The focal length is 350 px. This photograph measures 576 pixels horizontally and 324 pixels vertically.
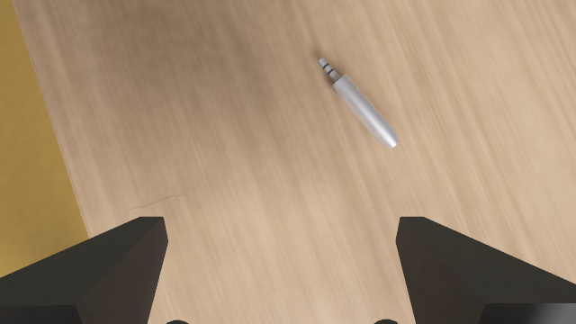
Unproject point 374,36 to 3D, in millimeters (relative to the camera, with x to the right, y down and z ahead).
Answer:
(44, -64, 180)

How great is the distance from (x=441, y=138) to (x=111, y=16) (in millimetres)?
170

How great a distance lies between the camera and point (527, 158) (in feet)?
0.595

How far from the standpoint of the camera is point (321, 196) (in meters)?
0.166

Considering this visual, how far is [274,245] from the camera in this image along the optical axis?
16.1 centimetres

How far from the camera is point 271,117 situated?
168 mm

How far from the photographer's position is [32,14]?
0.530ft

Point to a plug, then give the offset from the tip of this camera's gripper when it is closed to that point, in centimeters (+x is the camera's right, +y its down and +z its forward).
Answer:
[361, 107], offset (3.6, -4.6, 5.4)

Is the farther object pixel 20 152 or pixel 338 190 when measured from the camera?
pixel 20 152

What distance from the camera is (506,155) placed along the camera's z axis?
180 mm

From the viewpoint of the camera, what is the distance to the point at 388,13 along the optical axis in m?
0.183

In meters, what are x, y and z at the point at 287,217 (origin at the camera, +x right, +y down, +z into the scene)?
(0.000, 0.026, 0.163)

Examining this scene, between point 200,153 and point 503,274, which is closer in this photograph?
point 503,274

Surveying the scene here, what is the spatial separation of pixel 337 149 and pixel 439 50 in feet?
0.251

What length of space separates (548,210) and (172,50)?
20.2 cm

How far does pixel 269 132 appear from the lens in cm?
16.7

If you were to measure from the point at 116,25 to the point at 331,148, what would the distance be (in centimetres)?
11.7

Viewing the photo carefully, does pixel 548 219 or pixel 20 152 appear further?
pixel 20 152
